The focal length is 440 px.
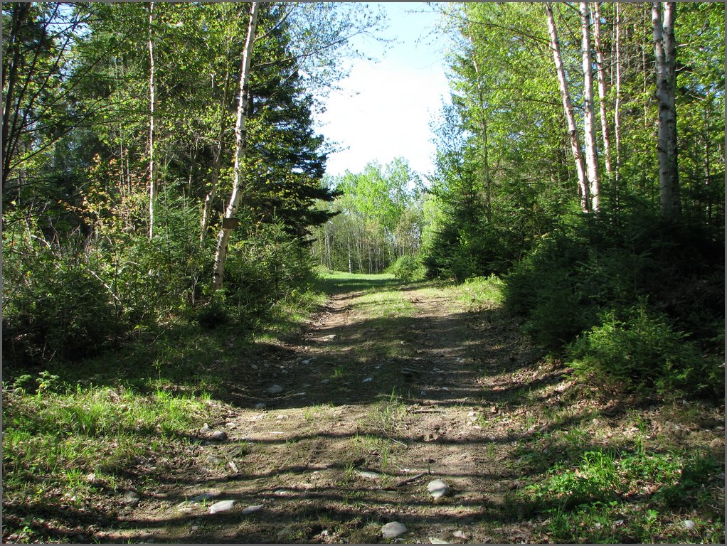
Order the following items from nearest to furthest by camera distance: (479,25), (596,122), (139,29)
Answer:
(139,29)
(479,25)
(596,122)

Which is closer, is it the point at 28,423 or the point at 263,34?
the point at 28,423

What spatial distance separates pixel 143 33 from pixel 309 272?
11.7 m

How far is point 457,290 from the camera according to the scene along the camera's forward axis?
15.5 m

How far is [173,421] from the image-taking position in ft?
16.9

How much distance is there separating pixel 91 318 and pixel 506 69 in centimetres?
1667

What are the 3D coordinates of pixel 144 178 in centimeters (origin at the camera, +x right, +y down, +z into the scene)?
(-763, -328, 1519)

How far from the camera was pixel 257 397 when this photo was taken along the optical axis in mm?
6457

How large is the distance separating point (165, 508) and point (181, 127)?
1233cm

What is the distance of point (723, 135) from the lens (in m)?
8.87

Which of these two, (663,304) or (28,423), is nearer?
(28,423)

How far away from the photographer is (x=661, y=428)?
13.6ft

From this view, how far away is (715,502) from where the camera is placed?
3039 mm

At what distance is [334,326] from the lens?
11.5m

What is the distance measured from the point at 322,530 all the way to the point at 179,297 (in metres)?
7.10

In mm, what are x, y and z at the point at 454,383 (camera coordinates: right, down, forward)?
(1338, 1631, 6441)

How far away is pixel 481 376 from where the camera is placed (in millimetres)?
6688

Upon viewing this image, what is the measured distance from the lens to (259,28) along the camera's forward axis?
40.3ft

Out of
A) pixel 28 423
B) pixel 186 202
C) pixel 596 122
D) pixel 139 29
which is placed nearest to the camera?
pixel 28 423

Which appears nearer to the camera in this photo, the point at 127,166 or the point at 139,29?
the point at 139,29

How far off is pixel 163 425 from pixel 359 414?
7.41 ft

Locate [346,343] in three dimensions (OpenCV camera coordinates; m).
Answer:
(-0.38, 1.51, 9.43)

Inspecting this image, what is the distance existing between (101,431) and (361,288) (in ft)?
59.1
